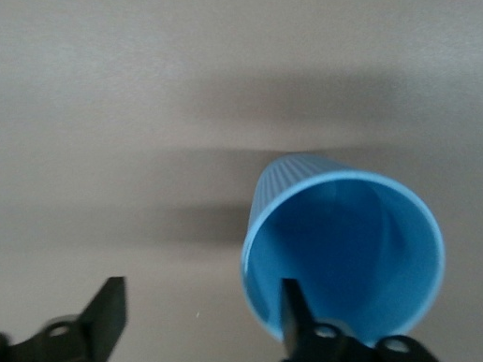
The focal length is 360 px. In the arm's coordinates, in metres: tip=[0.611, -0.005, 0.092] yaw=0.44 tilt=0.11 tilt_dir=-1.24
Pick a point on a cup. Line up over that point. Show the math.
Cup: pixel (341, 229)
Where the gripper would land: (211, 236)
Error right in the image ~ 0.084 m
Error up in the image ~ 0.010 m
Image right, in the arm's axes = (cos(yaw), sin(yaw)) = (cos(0.44), sin(0.44)) = (0.905, 0.426)
Image up, in the arm's axes = (-sin(yaw), cos(yaw)) = (-0.426, 0.905)
Move = error right * image right + error up * image up = 0.084 * (0.905, 0.426) + 0.010 * (-0.426, 0.905) = (0.072, 0.045) m
Goal = tip + move = (0.611, -0.005) + (0.072, 0.045) = (0.683, 0.040) m
Distance to move = sqrt(0.072**2 + 0.045**2) = 0.085 m
Lined up to begin with (within 0.02 m)? 0.085 >= 0.02, so no
